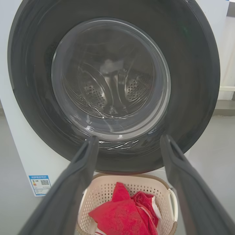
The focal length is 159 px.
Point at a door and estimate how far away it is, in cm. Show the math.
Location: (198, 82)
Opposite edges: (12, 86), (219, 86)
Span in the image = 219 - 12 = 207 px
Physical span ~ 45.7 cm
Depth = focal length * physical span / span in the image = 159 * 45.7 / 207 = 35.1 cm
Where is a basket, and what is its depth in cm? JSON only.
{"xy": [103, 178], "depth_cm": 55.6}
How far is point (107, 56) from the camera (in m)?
0.41
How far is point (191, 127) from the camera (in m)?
0.37
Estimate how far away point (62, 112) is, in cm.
45.1
